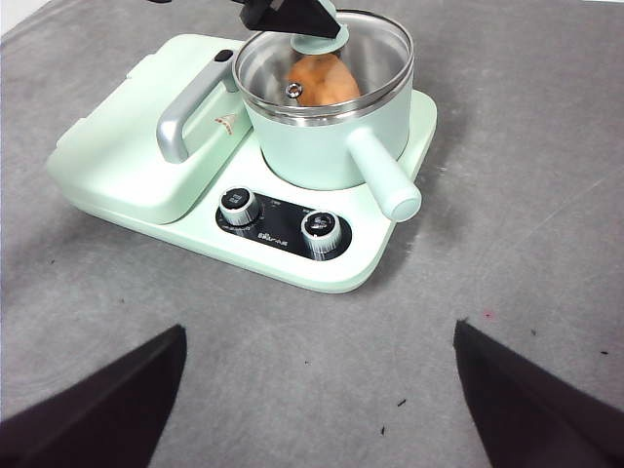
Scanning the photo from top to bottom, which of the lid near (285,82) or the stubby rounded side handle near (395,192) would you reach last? the stubby rounded side handle
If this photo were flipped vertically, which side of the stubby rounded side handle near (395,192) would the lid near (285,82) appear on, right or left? left
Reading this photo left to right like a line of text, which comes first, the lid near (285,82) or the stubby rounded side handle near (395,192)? the lid
